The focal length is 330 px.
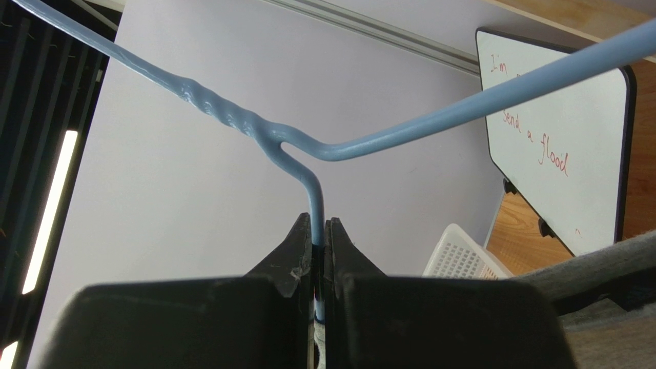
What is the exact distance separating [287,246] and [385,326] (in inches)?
2.96

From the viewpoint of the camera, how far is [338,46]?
765 mm

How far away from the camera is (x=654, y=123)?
45.3 centimetres

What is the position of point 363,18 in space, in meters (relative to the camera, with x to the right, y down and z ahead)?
(0.089, -0.369, 0.735)

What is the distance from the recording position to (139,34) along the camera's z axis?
74.1 centimetres

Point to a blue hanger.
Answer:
[223, 116]

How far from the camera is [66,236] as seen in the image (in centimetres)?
77.0

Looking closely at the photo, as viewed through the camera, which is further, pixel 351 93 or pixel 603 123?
pixel 351 93

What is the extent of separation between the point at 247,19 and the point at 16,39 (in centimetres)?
212.8

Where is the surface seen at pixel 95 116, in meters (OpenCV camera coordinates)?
(-0.524, -0.153, 0.750)

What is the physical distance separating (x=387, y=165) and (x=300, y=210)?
0.237m

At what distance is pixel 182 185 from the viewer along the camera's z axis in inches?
30.43

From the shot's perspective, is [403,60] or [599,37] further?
[403,60]

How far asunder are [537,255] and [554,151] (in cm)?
22.1

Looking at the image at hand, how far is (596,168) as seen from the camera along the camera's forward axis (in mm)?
372

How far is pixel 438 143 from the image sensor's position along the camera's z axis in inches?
31.34

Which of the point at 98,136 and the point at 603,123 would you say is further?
the point at 98,136

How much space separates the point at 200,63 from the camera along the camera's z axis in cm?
75.3
